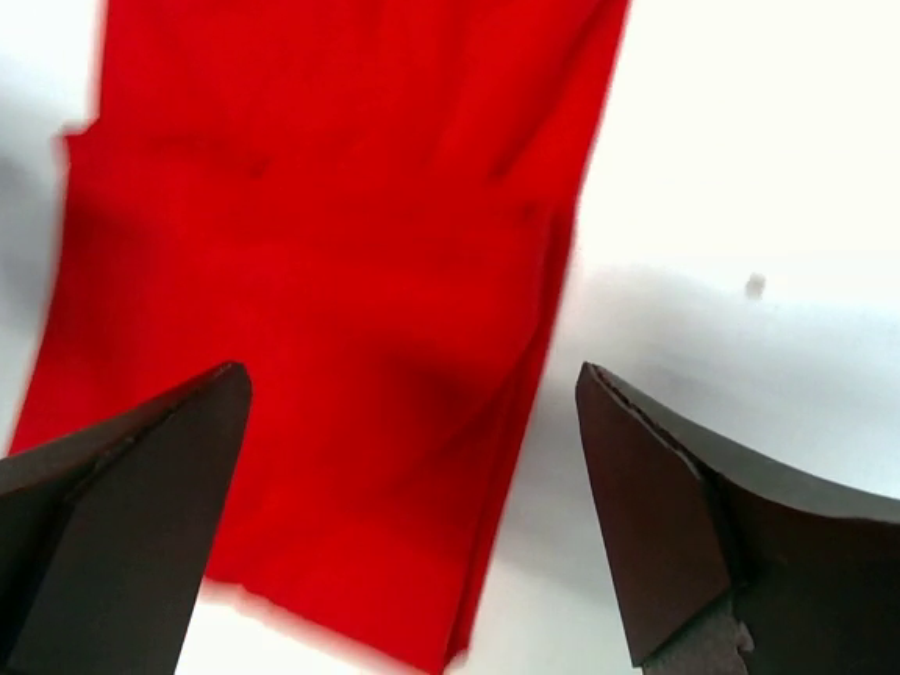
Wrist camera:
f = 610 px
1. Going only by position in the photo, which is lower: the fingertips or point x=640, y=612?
Point x=640, y=612.
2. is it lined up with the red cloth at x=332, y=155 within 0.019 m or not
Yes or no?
No.
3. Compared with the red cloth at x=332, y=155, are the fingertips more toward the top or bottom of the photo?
Bottom.
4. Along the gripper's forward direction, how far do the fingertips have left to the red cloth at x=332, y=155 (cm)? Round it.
12
